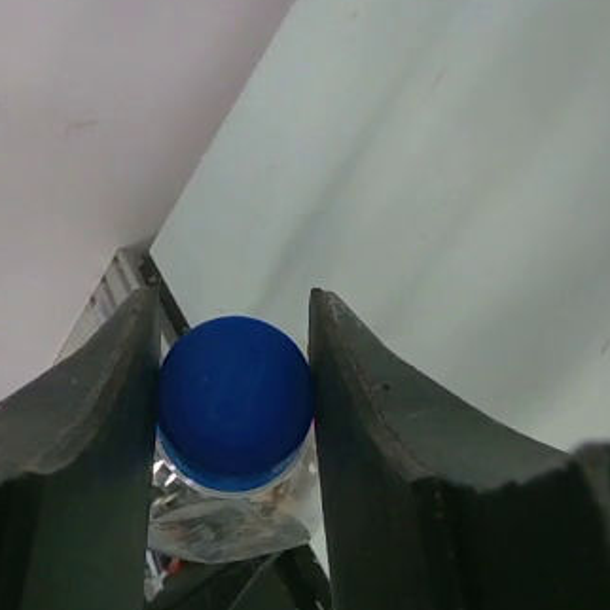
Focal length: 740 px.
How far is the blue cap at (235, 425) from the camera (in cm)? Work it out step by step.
Actual size ≈ 3.0 cm
Opposite edges: (235, 317), (235, 489)
Apparent size = 489 - 317 = 172 px
Depth = focal length · actual size / apparent size = 740 · 3.0 / 172 = 12.9 cm
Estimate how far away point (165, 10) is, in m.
0.77
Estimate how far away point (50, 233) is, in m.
0.85
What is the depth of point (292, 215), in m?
0.65
